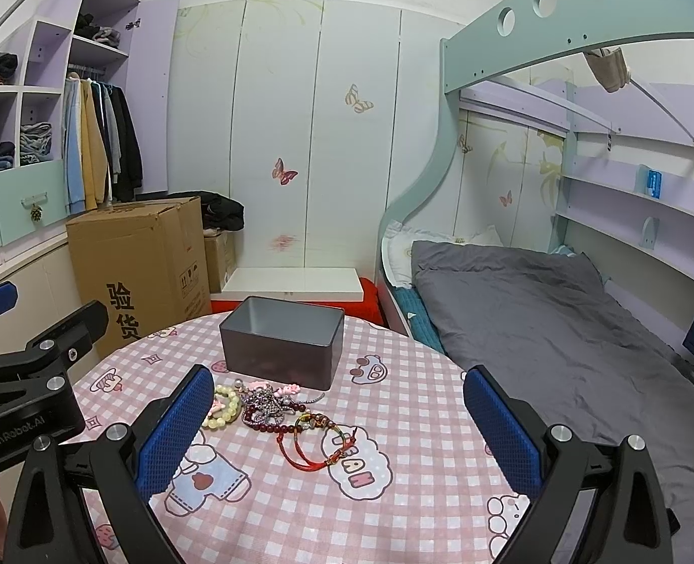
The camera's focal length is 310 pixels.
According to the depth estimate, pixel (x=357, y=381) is 38.6 cm from the camera.
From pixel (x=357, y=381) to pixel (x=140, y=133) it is 155.4 cm.
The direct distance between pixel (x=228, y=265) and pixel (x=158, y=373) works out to 113.3 cm.
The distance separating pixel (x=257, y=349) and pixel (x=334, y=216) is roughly 125.6 cm.
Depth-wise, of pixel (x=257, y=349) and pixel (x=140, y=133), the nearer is pixel (x=257, y=349).
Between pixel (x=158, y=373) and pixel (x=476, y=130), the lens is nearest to pixel (x=158, y=373).
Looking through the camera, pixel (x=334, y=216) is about 154.5 cm away.
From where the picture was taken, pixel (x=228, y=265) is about 142.3 cm away.
